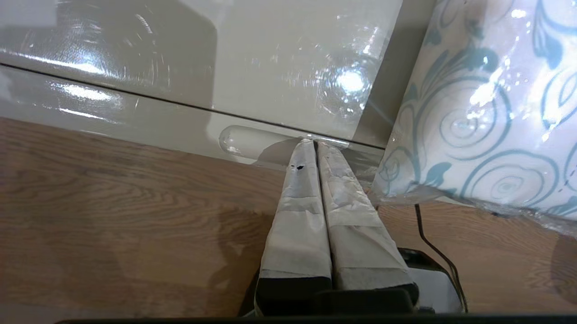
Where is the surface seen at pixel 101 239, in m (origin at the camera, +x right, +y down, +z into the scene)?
(-0.477, 0.188, 0.748)

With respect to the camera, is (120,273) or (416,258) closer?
(416,258)

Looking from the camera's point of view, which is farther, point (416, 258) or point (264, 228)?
point (264, 228)

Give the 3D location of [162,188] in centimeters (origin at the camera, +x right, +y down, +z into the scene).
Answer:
(-31.1, 5.6, 73.0)

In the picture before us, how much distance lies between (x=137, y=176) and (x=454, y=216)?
0.884 m

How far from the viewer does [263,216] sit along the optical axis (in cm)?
78.5

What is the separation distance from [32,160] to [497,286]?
4.563 feet

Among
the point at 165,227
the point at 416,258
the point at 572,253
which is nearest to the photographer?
the point at 416,258

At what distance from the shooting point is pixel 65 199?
0.710m

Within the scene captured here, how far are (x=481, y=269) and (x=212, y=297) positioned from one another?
2.782 ft

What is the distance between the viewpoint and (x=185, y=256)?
79.0 centimetres

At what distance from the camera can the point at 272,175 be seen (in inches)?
29.64

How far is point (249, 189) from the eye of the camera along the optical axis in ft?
2.493

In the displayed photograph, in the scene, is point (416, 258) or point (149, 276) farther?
point (149, 276)

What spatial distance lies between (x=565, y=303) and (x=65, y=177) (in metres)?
1.613

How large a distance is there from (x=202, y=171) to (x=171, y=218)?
0.499 ft

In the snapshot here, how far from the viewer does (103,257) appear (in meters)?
0.763

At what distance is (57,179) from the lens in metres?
0.695

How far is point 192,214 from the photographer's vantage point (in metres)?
0.759

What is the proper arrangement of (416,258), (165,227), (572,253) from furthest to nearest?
(572,253)
(165,227)
(416,258)

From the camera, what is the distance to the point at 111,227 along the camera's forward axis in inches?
29.25

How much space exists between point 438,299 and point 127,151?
0.775 m

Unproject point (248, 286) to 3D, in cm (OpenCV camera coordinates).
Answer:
(-11.2, 34.5, 83.8)
